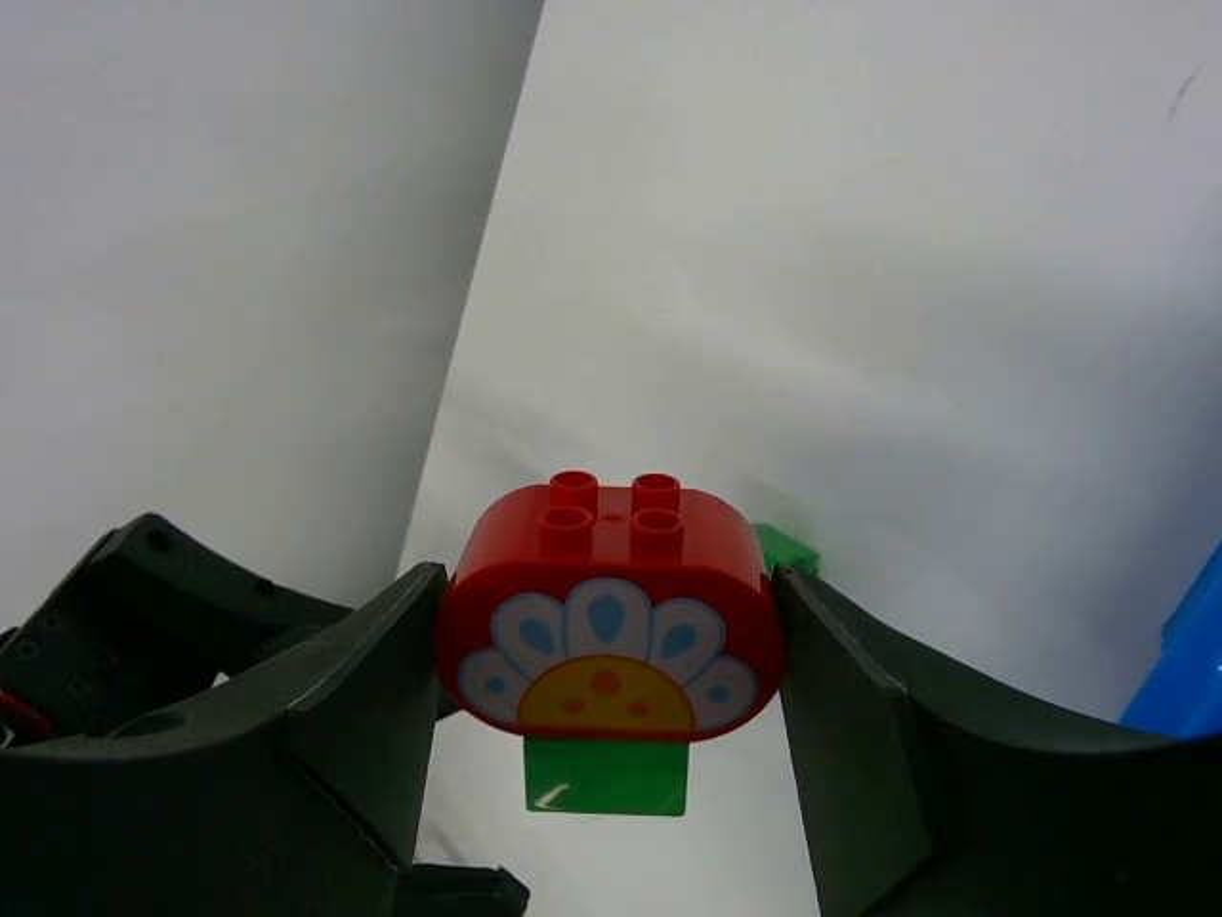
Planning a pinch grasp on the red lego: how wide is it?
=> ~56 mm
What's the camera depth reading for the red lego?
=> ~126 mm
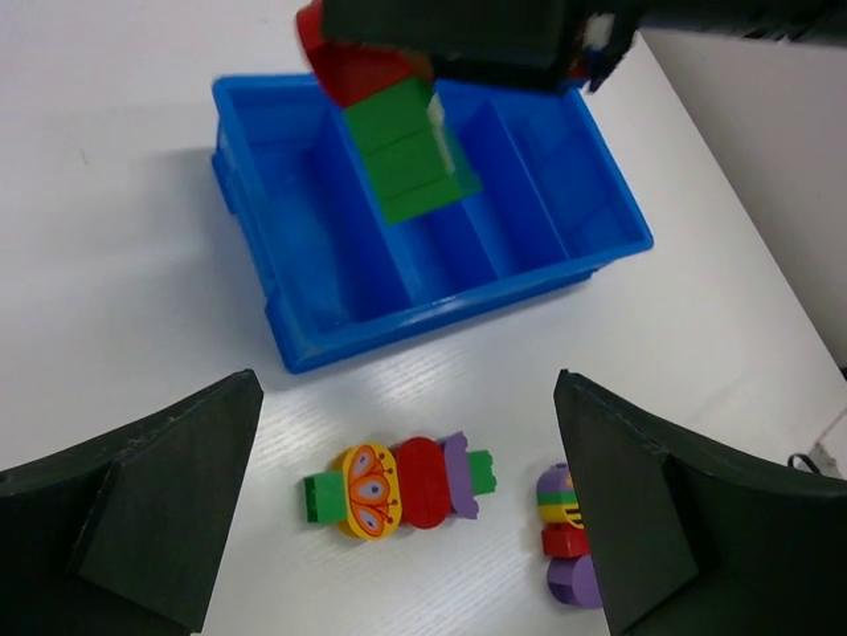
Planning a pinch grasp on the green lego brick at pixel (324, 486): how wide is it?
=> ~26 mm
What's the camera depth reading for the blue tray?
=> ~422 mm
